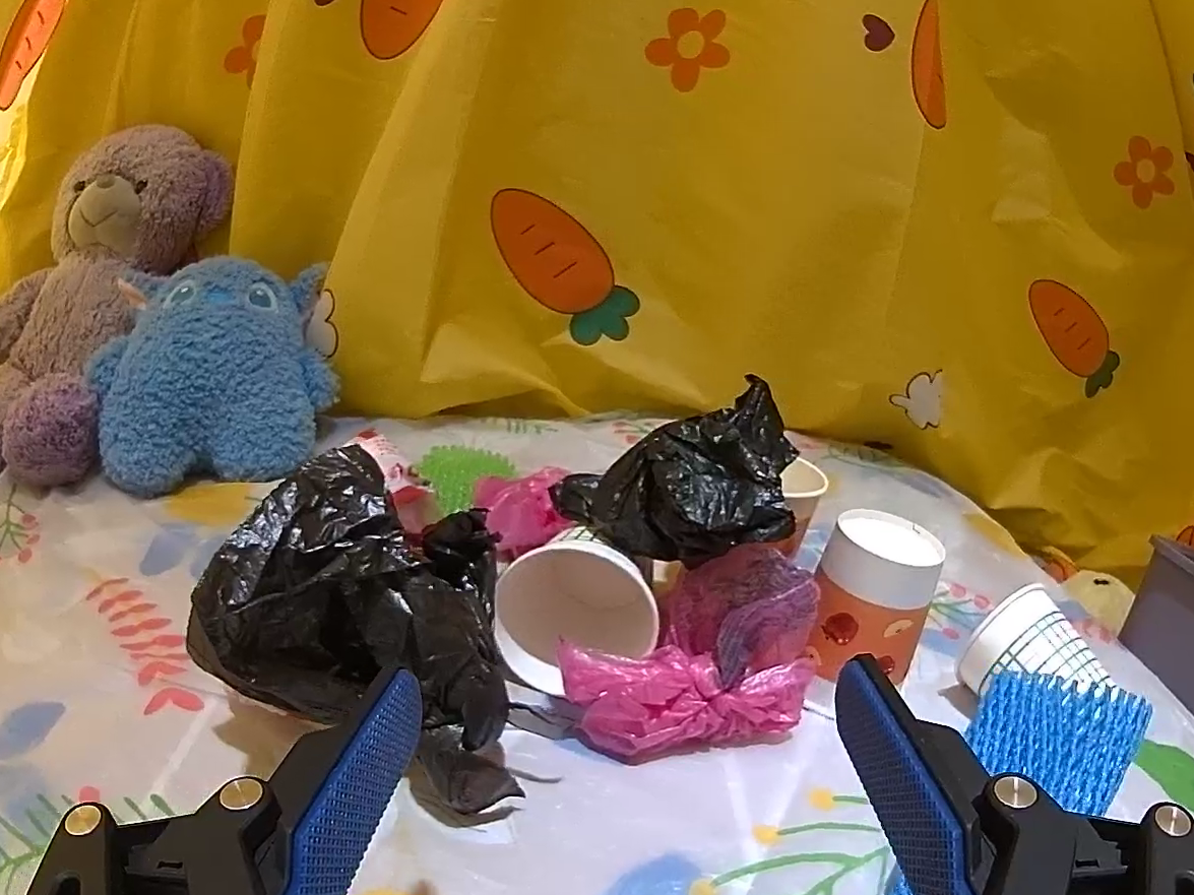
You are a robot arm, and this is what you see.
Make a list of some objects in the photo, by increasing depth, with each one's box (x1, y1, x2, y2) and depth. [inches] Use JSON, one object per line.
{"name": "black plastic bag", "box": [187, 445, 521, 815], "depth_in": 6.6}
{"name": "pink plastic bag", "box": [666, 545, 818, 688], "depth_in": 8.7}
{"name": "black plastic bag", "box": [552, 375, 798, 569], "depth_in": 8.8}
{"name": "pink plastic bag", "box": [559, 643, 814, 761], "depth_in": 8.8}
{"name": "paper cup", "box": [806, 509, 945, 705], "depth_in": 9.5}
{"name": "paper cup", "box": [495, 527, 659, 697], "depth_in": 9.6}
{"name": "paper cup", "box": [957, 584, 1111, 695], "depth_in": 9.6}
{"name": "pink plastic bag", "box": [473, 467, 571, 560], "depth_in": 11.4}
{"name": "paper cup", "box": [775, 457, 830, 556], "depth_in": 12.2}
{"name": "blue plush toy", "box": [86, 257, 338, 497], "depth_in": 13.5}
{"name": "green spiky object", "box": [415, 445, 518, 516], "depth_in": 14.7}

